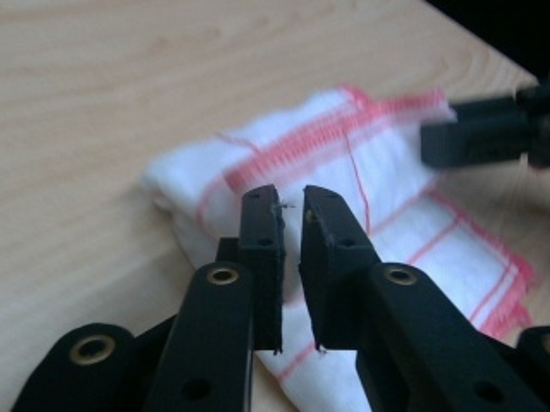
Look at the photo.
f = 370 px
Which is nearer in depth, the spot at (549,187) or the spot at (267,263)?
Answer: The spot at (267,263), by the look of it.
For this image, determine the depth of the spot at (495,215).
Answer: Depth: 9.0 inches.
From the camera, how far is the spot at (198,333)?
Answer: 2.2 inches, roughly.
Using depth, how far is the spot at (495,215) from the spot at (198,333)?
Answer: Around 8.8 inches.
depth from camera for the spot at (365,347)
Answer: Around 2.9 inches.
